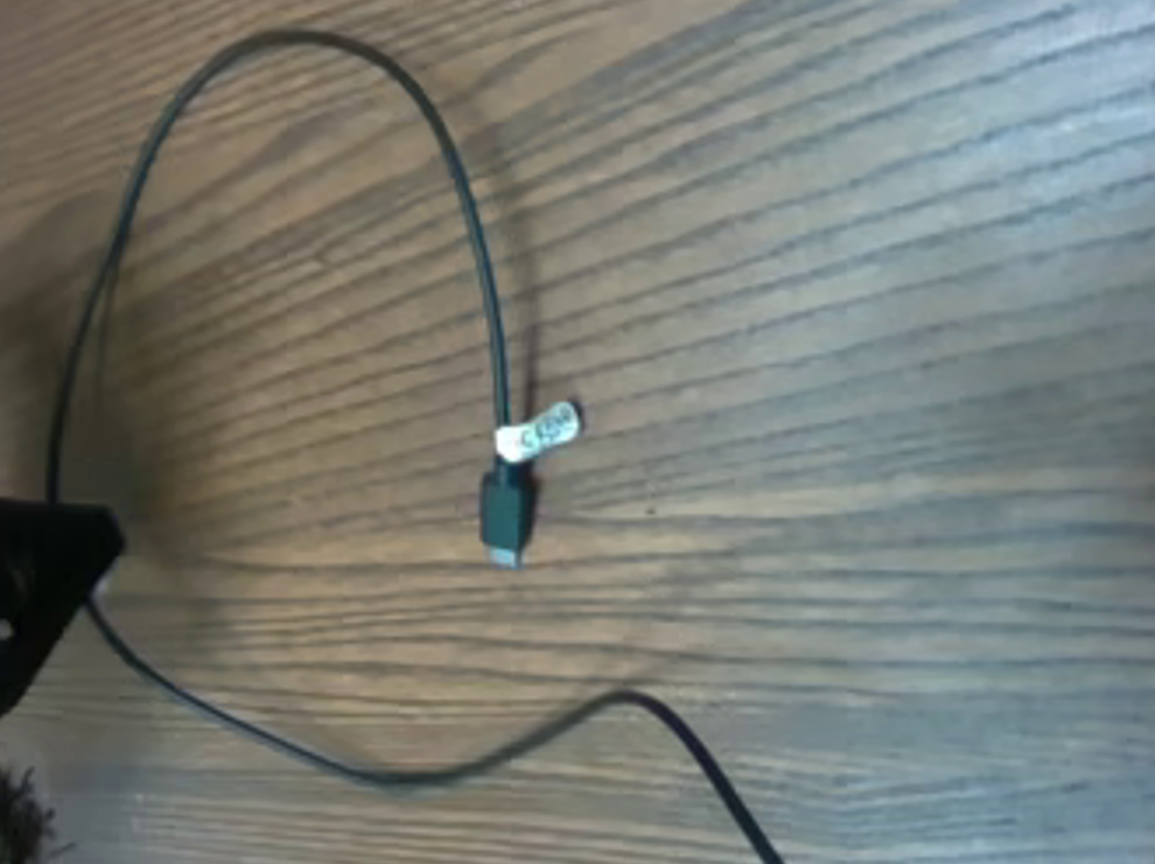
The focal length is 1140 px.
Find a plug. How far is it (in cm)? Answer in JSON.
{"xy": [509, 491], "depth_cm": 30.1}
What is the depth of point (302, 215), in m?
0.325
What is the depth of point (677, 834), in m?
0.305
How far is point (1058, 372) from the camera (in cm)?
24.5
